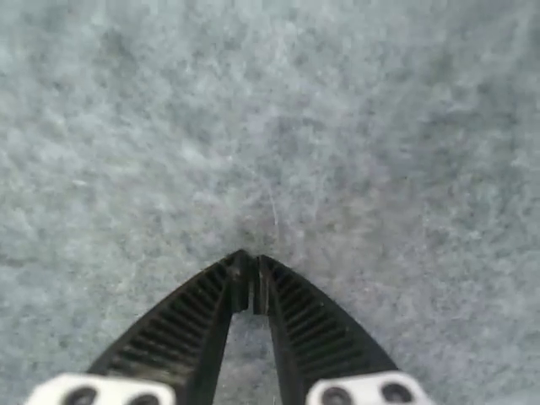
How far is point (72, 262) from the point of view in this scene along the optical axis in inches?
4.52

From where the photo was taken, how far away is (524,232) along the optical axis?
124 mm

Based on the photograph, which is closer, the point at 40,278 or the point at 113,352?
the point at 113,352

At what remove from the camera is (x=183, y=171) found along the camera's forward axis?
11.0 centimetres

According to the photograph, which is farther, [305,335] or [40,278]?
[40,278]

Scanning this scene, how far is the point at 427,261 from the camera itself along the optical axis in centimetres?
12.4

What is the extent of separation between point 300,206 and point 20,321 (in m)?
0.095

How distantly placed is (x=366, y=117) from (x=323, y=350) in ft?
0.211

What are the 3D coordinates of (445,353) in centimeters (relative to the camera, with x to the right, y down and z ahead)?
(5.9, 5.4, 13.6)

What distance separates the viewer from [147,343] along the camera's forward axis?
3.36 inches

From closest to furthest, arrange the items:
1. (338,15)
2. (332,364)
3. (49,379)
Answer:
(332,364) → (338,15) → (49,379)

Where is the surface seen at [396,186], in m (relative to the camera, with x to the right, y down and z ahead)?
(0.036, -0.005, 0.116)

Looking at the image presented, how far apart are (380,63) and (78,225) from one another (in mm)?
98

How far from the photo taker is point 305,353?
0.085 metres

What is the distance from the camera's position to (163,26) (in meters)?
0.099

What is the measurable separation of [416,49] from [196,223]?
80 mm

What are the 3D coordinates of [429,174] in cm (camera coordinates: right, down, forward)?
(4.6, -0.9, 11.6)

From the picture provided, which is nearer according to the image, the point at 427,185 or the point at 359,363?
the point at 359,363

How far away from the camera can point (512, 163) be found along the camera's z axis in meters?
0.117

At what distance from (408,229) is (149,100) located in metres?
0.086

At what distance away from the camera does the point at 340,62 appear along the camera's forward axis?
10.5 cm

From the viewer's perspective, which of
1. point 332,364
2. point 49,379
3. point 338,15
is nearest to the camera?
point 332,364
